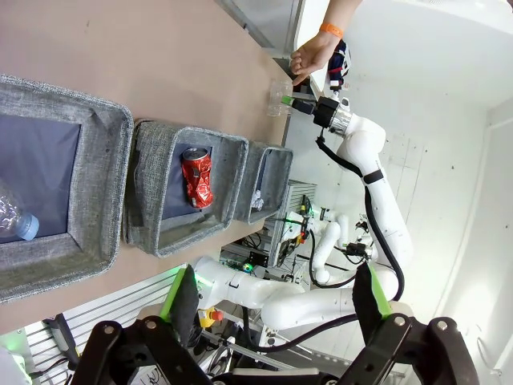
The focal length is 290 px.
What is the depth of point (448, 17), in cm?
143.3
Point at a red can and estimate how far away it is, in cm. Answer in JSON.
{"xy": [196, 164], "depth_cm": 55.4}
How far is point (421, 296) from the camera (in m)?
3.214
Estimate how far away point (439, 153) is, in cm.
310.3
